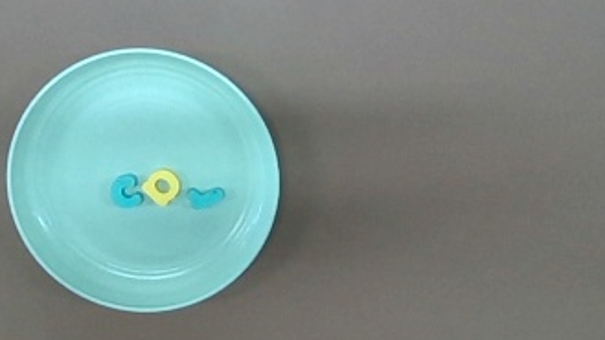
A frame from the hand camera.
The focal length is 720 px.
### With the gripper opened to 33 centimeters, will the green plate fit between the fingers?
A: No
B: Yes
B

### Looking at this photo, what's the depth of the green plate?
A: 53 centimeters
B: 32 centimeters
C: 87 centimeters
A

